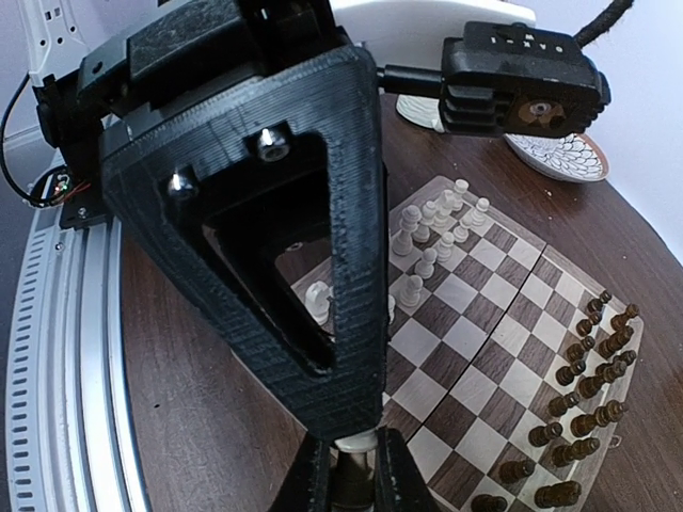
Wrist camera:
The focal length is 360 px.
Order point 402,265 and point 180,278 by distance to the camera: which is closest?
point 180,278
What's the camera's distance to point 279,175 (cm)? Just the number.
7.8
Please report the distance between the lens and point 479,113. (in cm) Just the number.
9.8
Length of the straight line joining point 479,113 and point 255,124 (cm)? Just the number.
6.9
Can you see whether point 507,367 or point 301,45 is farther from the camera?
point 507,367
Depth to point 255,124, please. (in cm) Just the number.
6.5
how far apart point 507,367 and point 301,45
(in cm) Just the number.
26.0
